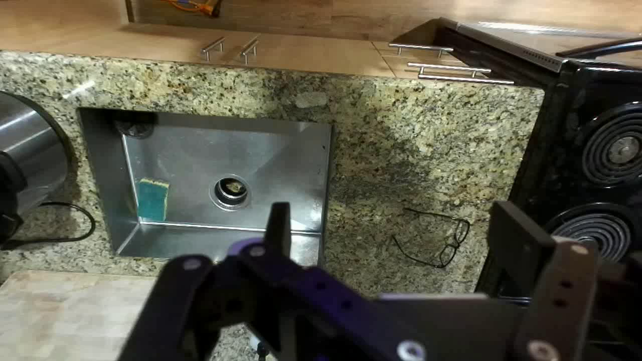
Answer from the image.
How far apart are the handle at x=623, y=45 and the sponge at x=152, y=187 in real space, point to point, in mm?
Approx. 1066 mm.
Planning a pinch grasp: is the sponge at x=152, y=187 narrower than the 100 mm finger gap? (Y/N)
Y.
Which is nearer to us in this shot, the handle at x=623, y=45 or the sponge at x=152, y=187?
The handle.
